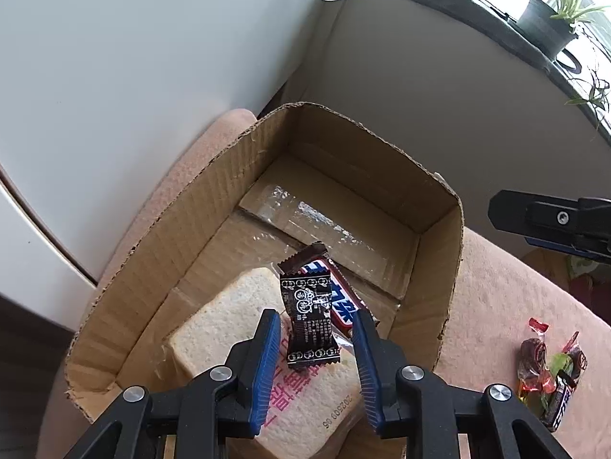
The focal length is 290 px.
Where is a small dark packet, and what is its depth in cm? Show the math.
Position in the image: (312, 343)
Edges: (304, 273), (314, 364)
Size in pixels = sqrt((314 - 304)**2 + (364 - 273)**2) = 92 px
Real size ~ 4.9 cm
Depth = focal length * real size / size in pixels = 290 * 4.9 / 92 = 15.4 cm
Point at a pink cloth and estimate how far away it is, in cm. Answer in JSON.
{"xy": [498, 292], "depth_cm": 27.9}
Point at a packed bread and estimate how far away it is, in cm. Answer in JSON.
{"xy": [312, 400], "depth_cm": 14.1}
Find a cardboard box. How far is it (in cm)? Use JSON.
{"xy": [307, 175], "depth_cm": 25.9}
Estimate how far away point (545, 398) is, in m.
0.221
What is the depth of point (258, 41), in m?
0.289
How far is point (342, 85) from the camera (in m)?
0.619
